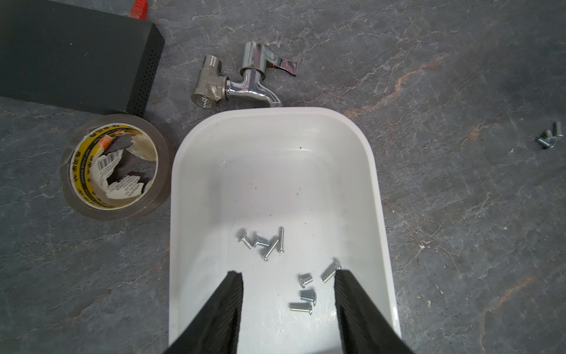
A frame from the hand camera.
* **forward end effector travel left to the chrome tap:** 16.3cm.
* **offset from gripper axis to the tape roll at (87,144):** Left 19.7cm, up 2.2cm.
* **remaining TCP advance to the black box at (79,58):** 16.6cm.
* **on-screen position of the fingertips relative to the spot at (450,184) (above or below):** Below.
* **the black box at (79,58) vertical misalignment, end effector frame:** Up 9.4cm.
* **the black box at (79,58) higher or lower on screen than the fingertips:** Higher.
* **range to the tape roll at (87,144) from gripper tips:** 23.4cm.
